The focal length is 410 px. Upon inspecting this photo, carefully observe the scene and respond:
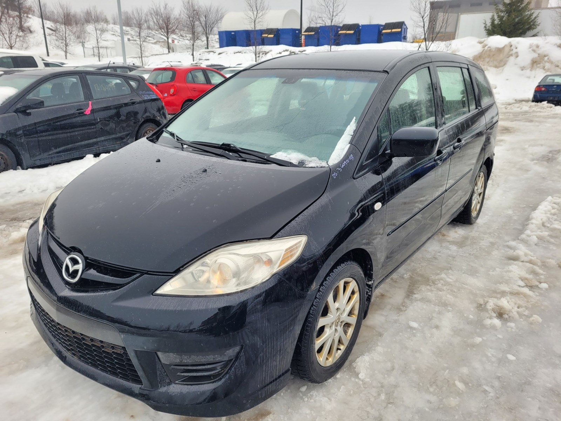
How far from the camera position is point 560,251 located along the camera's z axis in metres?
4.08

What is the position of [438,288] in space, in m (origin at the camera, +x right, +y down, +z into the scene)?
(1.30, 0.65, 3.41)

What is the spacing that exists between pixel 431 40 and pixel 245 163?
3141 cm

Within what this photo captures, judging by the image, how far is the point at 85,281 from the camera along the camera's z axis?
1866mm

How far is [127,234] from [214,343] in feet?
2.20

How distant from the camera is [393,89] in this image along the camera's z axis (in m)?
2.73

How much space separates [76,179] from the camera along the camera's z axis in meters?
2.67

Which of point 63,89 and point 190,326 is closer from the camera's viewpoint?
point 190,326

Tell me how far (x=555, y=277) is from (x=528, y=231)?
1.00 m

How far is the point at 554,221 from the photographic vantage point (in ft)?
15.6

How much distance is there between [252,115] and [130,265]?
5.18ft

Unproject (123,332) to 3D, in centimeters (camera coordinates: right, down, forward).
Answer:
(-66, 51, 174)

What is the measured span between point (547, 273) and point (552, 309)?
65 centimetres

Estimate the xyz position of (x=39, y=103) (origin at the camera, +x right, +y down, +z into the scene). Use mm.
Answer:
(-3466, -1538, 5926)

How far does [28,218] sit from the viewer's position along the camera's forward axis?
4.62m

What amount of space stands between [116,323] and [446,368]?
1926mm

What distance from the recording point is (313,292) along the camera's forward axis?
2008 mm

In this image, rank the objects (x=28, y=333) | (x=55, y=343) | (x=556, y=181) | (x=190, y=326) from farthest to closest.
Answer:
(x=556, y=181) > (x=28, y=333) > (x=55, y=343) > (x=190, y=326)

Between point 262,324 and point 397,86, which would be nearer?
point 262,324

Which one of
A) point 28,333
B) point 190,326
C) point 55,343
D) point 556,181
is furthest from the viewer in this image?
point 556,181

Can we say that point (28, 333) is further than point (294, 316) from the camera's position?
Yes

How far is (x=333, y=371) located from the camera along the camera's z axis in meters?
2.35

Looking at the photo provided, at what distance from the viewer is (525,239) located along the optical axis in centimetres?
432
